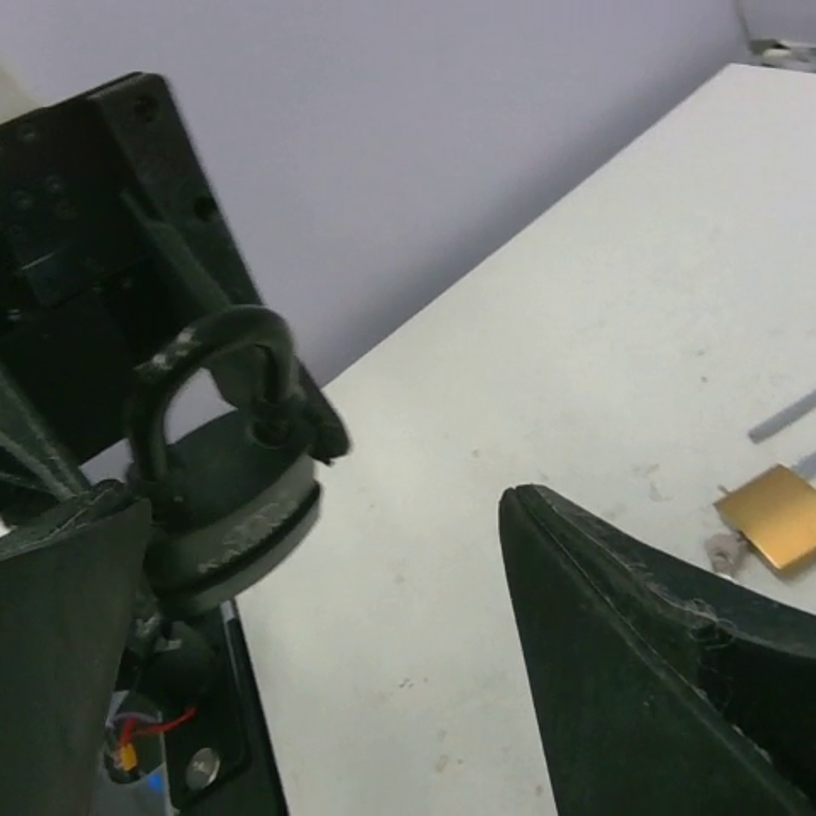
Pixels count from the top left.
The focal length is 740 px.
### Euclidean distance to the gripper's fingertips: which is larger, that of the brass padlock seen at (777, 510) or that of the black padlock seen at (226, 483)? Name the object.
The brass padlock

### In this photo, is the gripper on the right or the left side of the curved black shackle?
Right

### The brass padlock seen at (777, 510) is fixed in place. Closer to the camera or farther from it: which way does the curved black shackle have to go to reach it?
Farther

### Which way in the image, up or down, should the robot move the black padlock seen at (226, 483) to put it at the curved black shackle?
Up

